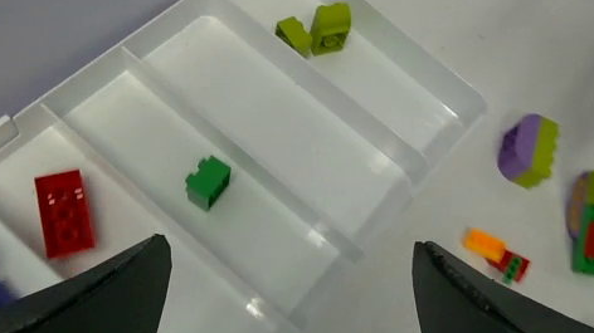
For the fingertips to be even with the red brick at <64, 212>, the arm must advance 0.13 metres.
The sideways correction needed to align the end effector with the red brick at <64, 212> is 0.17 metres to the left.
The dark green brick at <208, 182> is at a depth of 0.38 metres.
